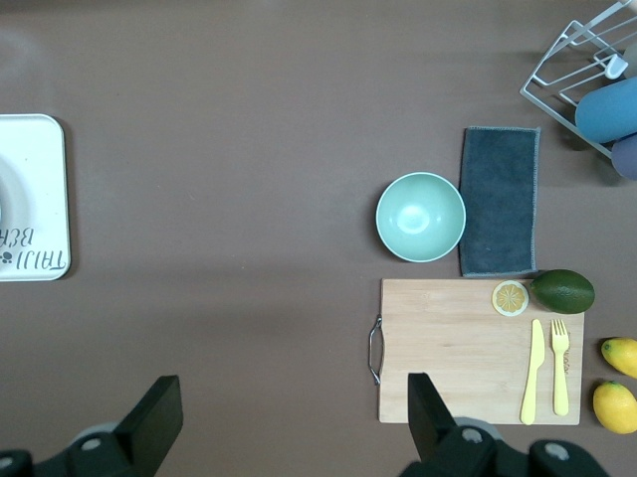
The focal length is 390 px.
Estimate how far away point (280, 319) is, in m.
0.626
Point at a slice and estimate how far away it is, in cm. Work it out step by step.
Location: (510, 298)
Edges: (497, 285), (523, 311)
Size in the image = sqrt((523 - 497)^2 + (311 - 285)^2) = 37 px
True size: about 5.8 cm
Distance from the camera = focal length * true size / size in the image = 390 * 5.8 / 37 = 61.1 cm
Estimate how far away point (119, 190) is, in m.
0.616
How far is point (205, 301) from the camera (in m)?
0.624
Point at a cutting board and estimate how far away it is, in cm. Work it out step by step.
Location: (443, 328)
Edges: (384, 349), (581, 353)
Size in the image = sqrt((581 - 384)^2 + (353 - 349)^2) = 197 px
True size: about 32.0 cm
Distance from the camera = focal length * true size / size in the image = 390 * 32.0 / 197 = 63.4 cm
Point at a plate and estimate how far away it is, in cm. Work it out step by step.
Location: (34, 219)
Edges: (35, 114), (35, 280)
Size in the image = 280 - 114 = 166 px
True size: about 26.6 cm
Distance from the camera = focal length * true size / size in the image = 390 * 26.6 / 166 = 62.5 cm
